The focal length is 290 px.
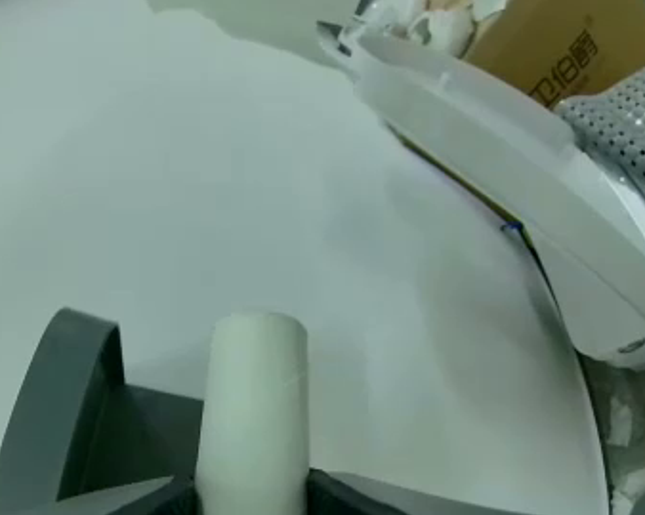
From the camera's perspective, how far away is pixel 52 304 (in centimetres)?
13.7

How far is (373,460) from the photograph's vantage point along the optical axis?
20.3 cm

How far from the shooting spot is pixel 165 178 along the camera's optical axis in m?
0.279

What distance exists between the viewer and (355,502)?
6.1 centimetres

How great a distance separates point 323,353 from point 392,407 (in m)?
0.084

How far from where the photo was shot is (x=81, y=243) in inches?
7.03

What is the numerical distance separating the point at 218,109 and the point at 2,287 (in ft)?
1.325

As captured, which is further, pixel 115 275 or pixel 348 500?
pixel 115 275

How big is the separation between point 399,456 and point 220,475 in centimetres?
20.8

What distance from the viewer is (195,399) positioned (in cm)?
14.9

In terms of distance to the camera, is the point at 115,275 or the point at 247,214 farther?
the point at 247,214

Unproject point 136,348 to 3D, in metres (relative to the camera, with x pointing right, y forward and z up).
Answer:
(-0.121, 0.156, -0.056)

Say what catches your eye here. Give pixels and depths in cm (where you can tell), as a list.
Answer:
- old roll (254, 454): 7.5 cm
- holder (65, 414)

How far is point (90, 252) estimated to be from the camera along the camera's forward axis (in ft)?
0.587

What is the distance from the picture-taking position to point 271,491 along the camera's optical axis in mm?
70

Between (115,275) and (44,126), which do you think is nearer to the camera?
(115,275)

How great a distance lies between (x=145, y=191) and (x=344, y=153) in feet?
1.113

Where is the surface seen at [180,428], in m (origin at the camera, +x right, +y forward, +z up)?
(-0.078, 0.130, -0.096)
